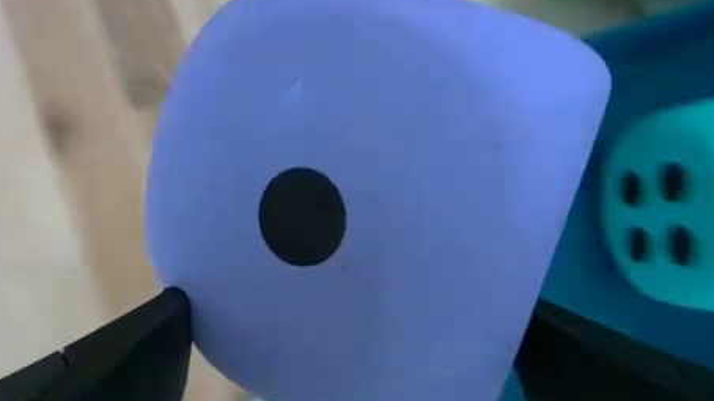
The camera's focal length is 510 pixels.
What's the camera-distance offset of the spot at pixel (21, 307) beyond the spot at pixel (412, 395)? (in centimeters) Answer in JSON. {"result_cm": 14.7}
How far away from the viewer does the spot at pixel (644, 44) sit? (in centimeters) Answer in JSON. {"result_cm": 25.5}
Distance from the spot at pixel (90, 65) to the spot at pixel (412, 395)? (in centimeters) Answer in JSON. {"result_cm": 23.4}
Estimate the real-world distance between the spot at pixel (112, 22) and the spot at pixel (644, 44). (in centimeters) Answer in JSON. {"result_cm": 25.5}
